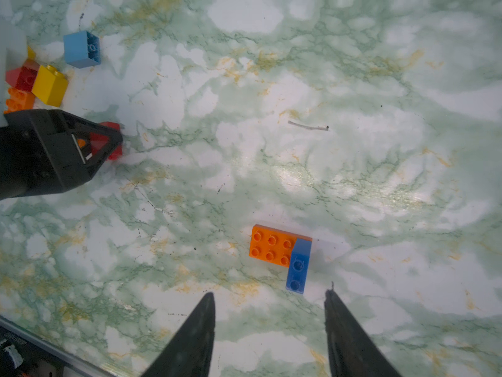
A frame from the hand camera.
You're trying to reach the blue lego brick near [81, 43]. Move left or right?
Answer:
Pretty sure it's left.
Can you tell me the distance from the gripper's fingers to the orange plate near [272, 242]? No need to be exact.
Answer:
The gap is 12 cm.
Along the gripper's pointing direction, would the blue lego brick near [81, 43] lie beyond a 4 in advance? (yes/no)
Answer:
yes
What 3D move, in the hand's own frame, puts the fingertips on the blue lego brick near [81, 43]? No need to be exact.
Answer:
Move 23 cm left, 12 cm up and 24 cm forward.
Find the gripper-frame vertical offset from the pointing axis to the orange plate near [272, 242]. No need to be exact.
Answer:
For the arm to point straight at the orange plate near [272, 242], its up/down shift in the tool frame is 6 cm down.
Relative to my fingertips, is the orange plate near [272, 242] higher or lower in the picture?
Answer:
In the picture, the orange plate near [272, 242] appears higher than the fingertips.
